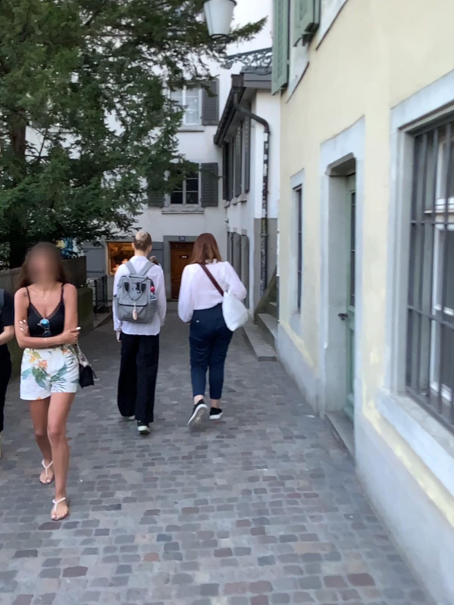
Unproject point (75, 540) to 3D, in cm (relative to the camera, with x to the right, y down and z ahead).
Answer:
(-80, 125, 314)

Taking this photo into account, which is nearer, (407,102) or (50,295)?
(407,102)

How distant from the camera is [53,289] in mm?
3541

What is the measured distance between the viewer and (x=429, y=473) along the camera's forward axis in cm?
254

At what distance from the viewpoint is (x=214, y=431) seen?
492 cm

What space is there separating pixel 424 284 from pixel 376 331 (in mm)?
353

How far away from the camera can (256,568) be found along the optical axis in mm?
2801

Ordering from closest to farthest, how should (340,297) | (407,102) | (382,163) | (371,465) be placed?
(407,102) → (382,163) → (371,465) → (340,297)

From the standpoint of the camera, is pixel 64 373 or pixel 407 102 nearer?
pixel 407 102

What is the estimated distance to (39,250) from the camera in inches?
142

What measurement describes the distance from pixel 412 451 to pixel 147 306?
2695 millimetres

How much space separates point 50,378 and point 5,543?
2.99 ft

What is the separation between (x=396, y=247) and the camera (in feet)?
10.2

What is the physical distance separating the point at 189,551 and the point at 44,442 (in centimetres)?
115

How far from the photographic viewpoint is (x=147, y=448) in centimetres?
455

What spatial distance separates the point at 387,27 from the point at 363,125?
2.02ft

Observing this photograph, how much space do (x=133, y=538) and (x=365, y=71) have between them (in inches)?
115

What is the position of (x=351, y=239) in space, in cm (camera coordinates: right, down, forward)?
(100, -50, 473)

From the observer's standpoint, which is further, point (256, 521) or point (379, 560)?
point (256, 521)

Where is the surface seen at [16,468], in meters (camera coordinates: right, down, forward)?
(-1.50, 1.18, 4.23)

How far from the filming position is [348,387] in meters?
5.02

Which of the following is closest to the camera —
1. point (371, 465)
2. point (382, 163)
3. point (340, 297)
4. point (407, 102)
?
point (407, 102)

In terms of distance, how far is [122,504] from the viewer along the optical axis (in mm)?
3571
